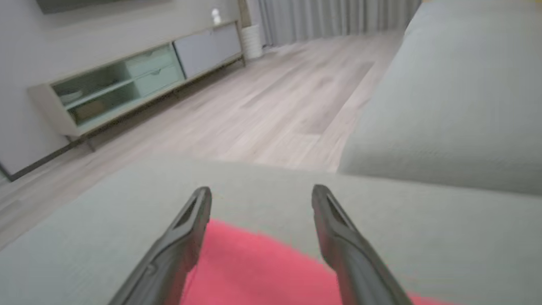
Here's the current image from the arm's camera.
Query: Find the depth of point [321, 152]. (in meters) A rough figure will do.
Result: 1.09
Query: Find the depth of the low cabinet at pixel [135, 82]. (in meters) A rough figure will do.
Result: 1.89
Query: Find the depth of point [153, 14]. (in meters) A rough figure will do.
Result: 2.34
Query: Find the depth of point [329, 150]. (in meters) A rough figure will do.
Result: 1.09
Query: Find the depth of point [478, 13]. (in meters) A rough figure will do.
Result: 1.11
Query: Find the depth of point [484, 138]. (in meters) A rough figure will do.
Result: 0.38
